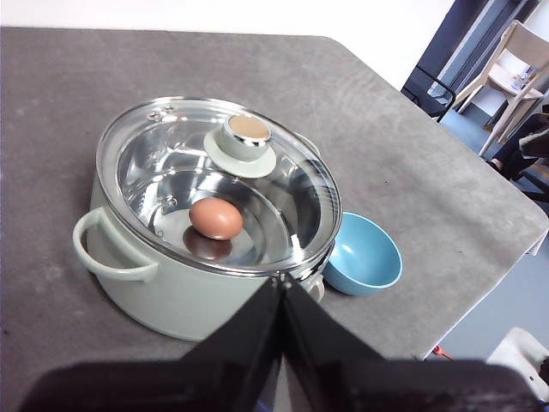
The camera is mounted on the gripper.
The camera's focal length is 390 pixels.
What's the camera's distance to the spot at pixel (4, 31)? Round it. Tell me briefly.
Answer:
Somewhere near 63 centimetres.
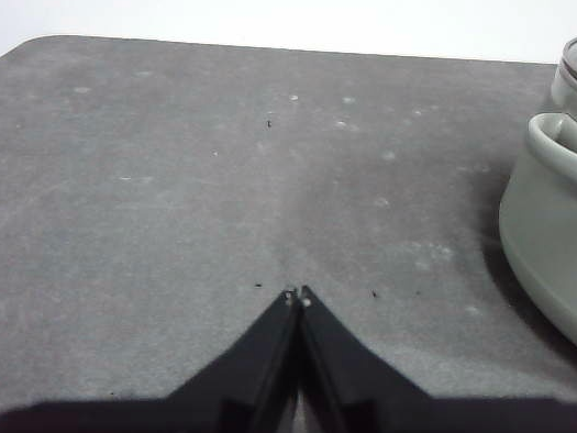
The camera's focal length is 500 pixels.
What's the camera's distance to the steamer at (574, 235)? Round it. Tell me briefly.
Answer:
Somewhere near 24 centimetres.
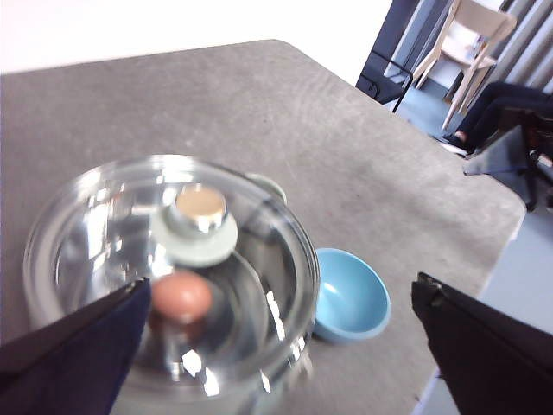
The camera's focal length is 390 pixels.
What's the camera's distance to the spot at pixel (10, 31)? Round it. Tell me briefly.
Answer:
Somewhere near 62 centimetres.
